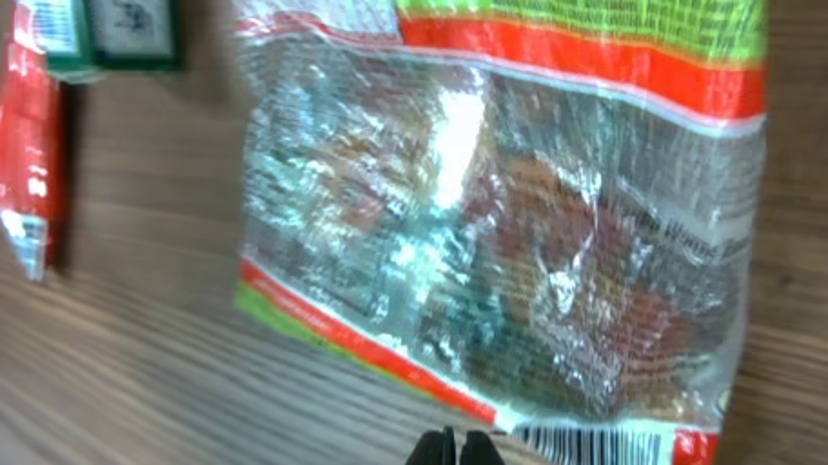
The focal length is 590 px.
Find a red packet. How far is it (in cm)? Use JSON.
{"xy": [19, 160], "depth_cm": 23.1}
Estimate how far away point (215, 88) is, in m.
0.189
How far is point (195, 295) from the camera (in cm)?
22.1
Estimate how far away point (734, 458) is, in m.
0.133
